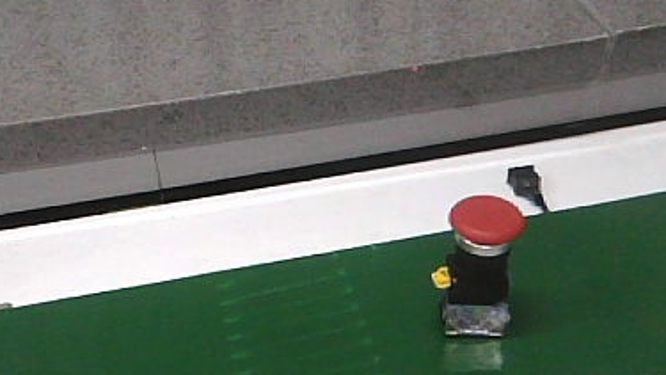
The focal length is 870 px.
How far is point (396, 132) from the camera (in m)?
0.722
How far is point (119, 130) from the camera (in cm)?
67.5
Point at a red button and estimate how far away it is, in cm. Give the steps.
Pixel: (485, 219)
Edge pixels: (450, 220), (524, 220)
Span in the image = 524 - 450 = 74 px
True span ≈ 3.8 cm
Distance from the camera = focal length × true span / span in the image = 870 × 3.8 / 74 = 44.7 cm
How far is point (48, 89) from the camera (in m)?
0.689
